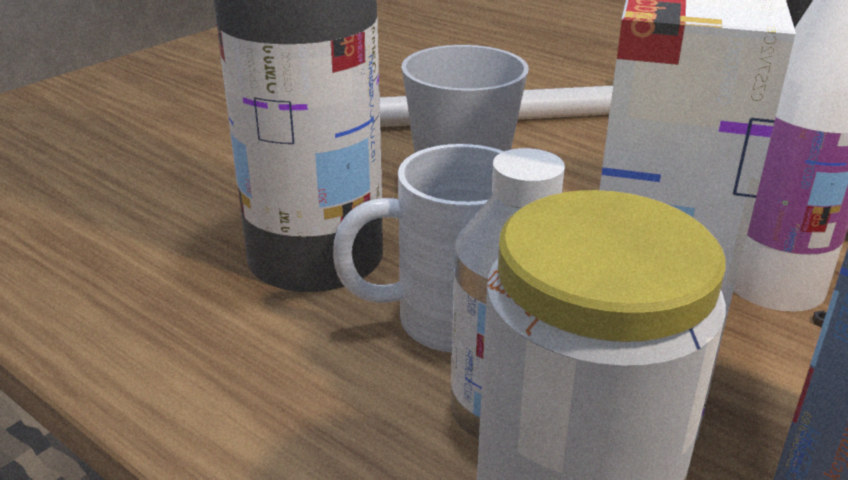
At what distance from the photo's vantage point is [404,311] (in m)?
0.47

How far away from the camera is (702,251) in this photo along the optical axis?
0.28 metres

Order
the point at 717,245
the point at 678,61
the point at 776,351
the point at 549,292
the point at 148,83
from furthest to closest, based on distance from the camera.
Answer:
the point at 148,83, the point at 776,351, the point at 678,61, the point at 717,245, the point at 549,292

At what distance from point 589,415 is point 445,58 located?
1.257ft

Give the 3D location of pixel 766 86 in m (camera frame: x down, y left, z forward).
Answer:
(-0.057, -0.127, 0.314)

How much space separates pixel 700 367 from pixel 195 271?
1.137 feet

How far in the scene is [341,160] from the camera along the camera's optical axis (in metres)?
0.47

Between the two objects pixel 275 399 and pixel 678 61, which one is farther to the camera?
pixel 275 399

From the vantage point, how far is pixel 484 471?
0.33 m

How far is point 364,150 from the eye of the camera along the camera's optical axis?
483mm

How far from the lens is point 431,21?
96.0 centimetres

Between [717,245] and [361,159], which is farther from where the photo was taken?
[361,159]

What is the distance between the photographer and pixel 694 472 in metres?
0.39

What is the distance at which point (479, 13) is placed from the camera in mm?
986

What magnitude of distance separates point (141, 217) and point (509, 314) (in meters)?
0.38

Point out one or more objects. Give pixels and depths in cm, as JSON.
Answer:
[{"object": "jar", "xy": [598, 340], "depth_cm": 26.6}]

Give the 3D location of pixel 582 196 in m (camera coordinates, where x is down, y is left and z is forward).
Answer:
(-0.016, -0.059, 0.313)

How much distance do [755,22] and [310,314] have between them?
0.953 feet
